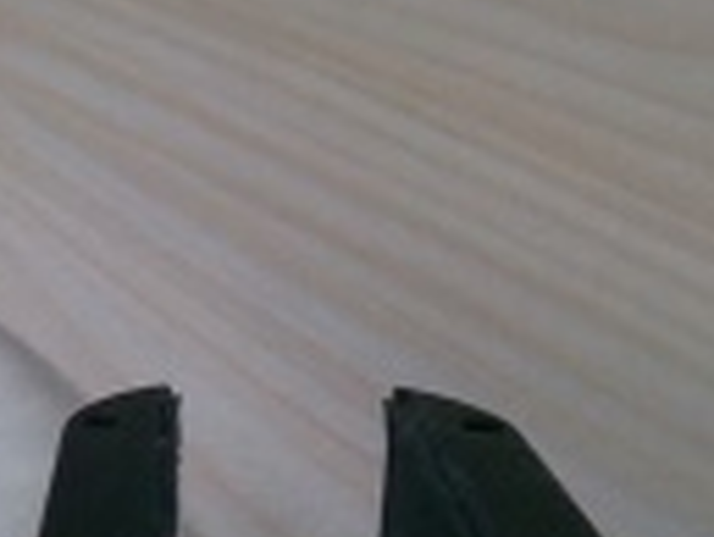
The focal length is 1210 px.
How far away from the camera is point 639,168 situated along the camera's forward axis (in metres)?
0.17

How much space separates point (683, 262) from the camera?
165 mm

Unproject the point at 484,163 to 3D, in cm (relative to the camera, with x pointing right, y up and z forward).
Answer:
(1.7, 1.4, 17.4)

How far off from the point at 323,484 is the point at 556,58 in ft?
0.26

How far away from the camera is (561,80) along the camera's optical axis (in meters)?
0.18

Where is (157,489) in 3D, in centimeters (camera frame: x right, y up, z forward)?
(-1.4, -1.5, 8.1)

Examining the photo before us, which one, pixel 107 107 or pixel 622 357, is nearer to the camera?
pixel 622 357

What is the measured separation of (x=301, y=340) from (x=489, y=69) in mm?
56

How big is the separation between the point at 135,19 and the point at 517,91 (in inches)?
2.34

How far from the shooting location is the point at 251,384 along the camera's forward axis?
0.15 m

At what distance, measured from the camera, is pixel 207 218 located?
0.547 feet

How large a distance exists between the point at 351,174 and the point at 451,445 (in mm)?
88

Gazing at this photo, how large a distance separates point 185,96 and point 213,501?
0.07 metres

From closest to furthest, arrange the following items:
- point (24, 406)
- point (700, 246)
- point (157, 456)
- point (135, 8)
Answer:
point (157, 456), point (24, 406), point (700, 246), point (135, 8)

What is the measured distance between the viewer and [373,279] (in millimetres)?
162

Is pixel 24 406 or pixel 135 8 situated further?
pixel 135 8

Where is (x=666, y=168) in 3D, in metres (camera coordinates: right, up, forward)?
(0.041, 0.013, 0.175)

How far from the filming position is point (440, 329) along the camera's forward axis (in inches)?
6.18

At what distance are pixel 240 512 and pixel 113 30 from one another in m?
0.09

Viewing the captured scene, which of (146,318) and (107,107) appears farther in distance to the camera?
(107,107)

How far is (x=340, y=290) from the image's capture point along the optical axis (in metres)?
0.16

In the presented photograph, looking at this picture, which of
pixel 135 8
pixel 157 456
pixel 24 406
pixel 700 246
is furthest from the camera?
pixel 135 8

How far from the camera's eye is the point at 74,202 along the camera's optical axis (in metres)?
0.17
